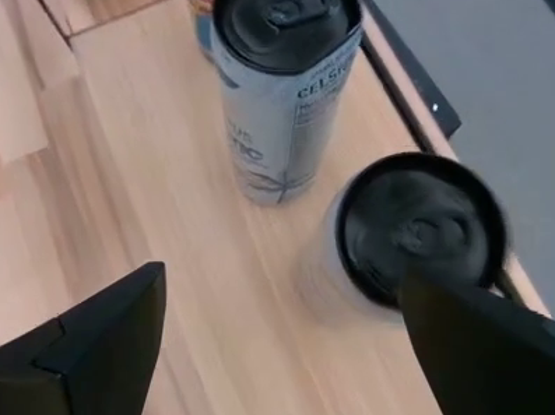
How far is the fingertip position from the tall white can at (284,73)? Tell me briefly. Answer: Around 7.8 centimeters, I'd say.
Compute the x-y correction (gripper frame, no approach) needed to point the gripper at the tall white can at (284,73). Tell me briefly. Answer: Move 0.2 centimeters right and 4.2 centimeters up.
